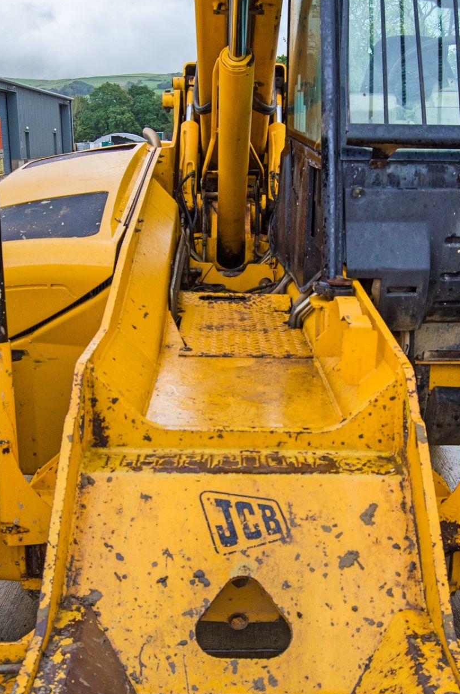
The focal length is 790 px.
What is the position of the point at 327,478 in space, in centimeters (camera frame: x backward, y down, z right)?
(-202, 33, 25)

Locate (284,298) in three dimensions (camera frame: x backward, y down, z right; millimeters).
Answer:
(-3869, -234, 264)

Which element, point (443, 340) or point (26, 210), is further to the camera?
point (26, 210)

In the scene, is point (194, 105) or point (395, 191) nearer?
point (395, 191)

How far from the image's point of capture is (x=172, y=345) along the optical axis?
121 inches

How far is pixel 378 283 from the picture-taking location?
2.68 m

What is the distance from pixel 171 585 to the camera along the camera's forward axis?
74.5 inches

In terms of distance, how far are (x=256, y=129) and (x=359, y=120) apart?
2.31 metres

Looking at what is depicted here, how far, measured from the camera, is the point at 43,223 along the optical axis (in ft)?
11.1

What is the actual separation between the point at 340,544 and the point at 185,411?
28.1 inches

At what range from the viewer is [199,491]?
6.56 ft

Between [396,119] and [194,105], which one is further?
[194,105]

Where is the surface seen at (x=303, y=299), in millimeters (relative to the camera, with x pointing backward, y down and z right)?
(-3417, -205, 313)

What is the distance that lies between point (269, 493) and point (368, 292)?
105 cm

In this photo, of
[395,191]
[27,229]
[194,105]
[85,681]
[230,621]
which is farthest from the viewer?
[194,105]

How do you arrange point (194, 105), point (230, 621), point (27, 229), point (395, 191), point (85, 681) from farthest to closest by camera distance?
1. point (194, 105)
2. point (27, 229)
3. point (395, 191)
4. point (230, 621)
5. point (85, 681)

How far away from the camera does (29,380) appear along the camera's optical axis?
126 inches

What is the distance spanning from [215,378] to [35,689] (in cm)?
139

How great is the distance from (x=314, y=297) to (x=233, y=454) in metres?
1.23

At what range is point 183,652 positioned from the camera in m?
1.83

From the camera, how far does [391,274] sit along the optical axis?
8.73 ft

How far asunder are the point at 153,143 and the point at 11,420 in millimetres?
3116

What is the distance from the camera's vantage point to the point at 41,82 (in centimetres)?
7321
